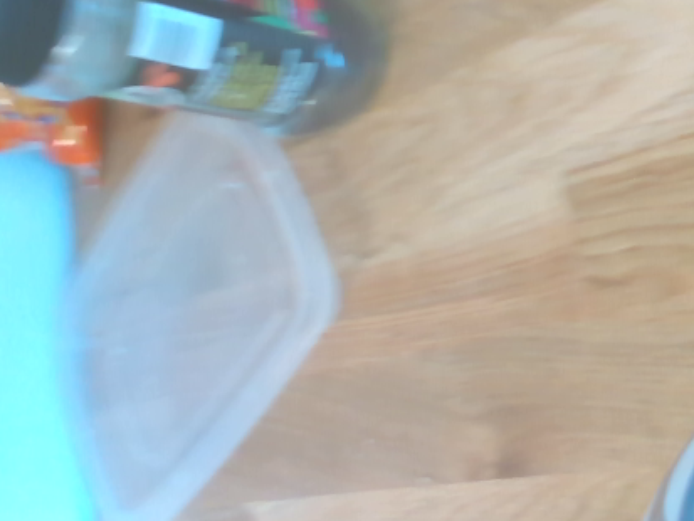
Where along the depth axis is point column 215, row 293, counting from the camera?
A: 18.4 inches
B: 38.2 inches
Answer: A
Depth to point column 573, row 424, please.
A: 22.9 inches
B: 39.5 inches
C: 7.7 inches
D: 13.3 inches
Answer: D
Please identify which of point column 578, row 32 and point column 14, row 510 is nearest the camera.
A: point column 578, row 32
B: point column 14, row 510
Answer: A
What distance is point column 452, row 15 from the camera at?
A: 8.7 inches
B: 5.1 inches
C: 14.7 inches
Answer: C
At what distance from the camera does point column 195, row 84 appear?
A: 13.3 inches
B: 22.3 inches
C: 37.3 inches
D: 7.9 inches
Answer: A
Depth of point column 649, row 478 from the viewer?
A: 41.8 inches
B: 22.9 inches
C: 12.5 inches
D: 6.8 inches
Answer: C
From point column 14, row 510, how far is point column 578, row 32?
A: 13.7 inches
B: 29.1 inches
Answer: A
